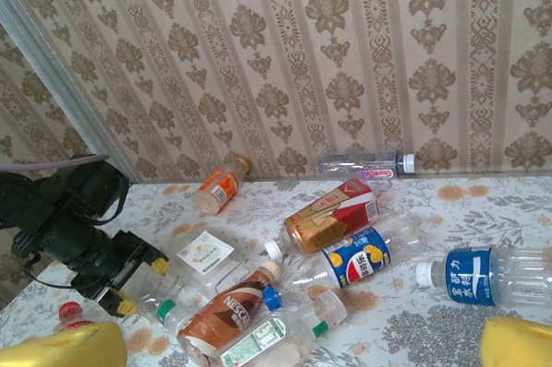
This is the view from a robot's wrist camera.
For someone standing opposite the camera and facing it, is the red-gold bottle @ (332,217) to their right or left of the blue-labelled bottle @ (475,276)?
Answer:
right
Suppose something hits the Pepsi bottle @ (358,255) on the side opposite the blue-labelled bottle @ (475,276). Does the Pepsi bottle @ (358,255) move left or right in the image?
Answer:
right
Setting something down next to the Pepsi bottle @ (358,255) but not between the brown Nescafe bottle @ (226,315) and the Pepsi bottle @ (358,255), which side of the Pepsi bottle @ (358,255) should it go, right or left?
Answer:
right
